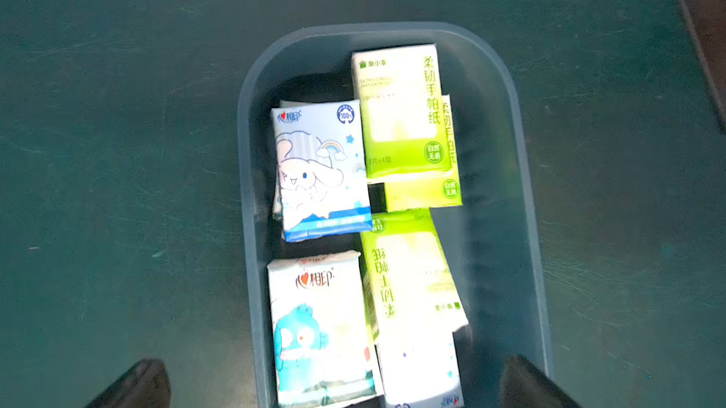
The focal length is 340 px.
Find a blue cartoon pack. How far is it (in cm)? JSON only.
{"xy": [322, 184], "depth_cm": 20.5}
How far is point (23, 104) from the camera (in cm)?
23.1
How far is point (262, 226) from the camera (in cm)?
19.9
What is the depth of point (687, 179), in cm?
29.0
